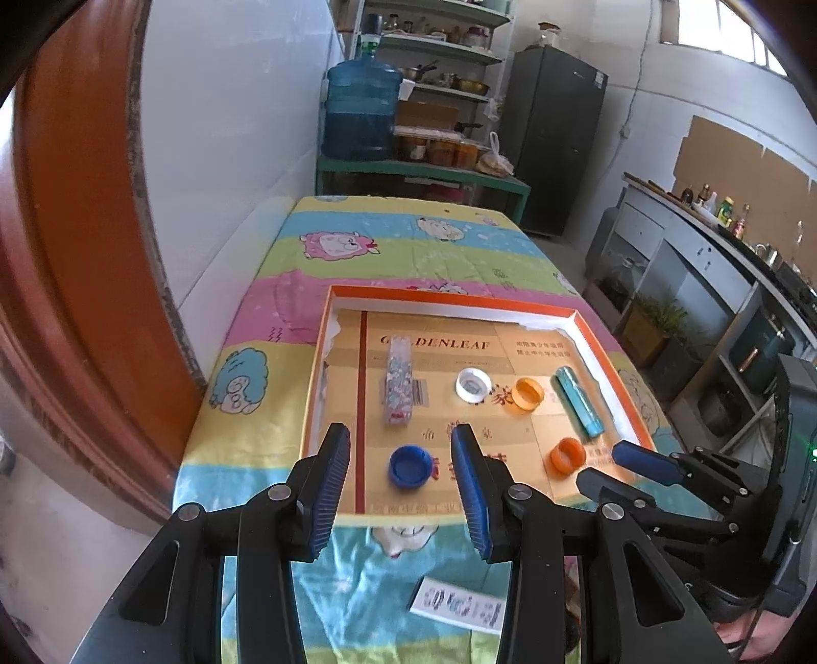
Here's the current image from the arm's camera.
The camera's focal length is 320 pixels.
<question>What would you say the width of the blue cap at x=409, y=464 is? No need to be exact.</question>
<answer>about 0.03 metres</answer>
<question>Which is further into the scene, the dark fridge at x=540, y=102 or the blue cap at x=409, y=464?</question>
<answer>the dark fridge</answer>
